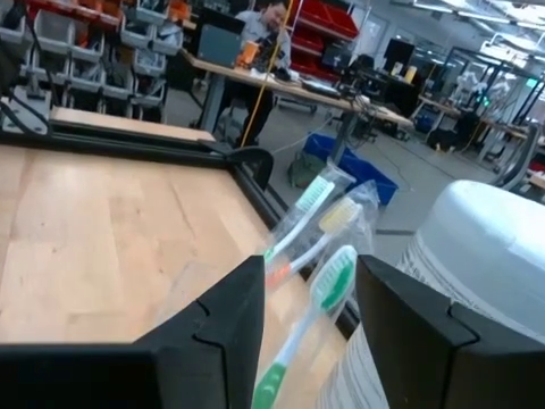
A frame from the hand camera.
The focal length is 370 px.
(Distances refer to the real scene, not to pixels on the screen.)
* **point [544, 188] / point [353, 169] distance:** 139.2 centimeters
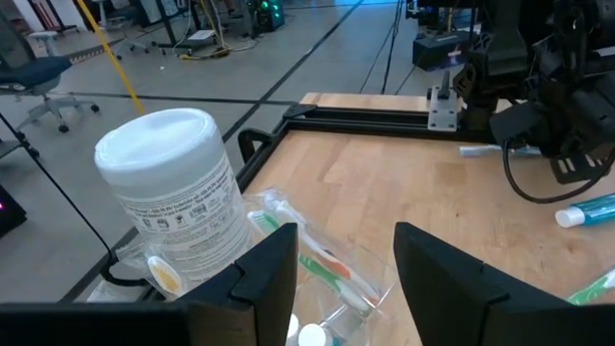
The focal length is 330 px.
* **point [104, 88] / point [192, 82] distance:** 104.3 centimeters
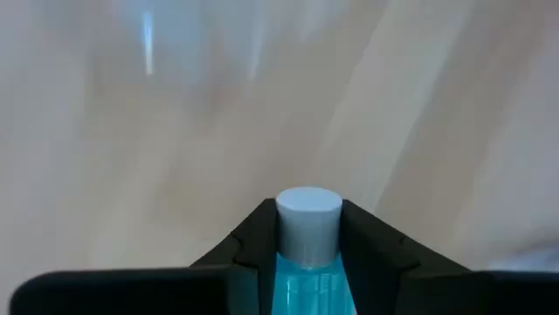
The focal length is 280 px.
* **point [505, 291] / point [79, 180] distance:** 19.8 centimeters
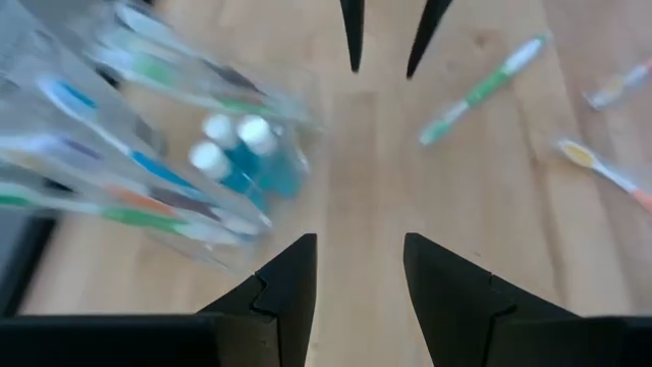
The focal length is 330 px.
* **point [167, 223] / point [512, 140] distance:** 30.9 centimeters
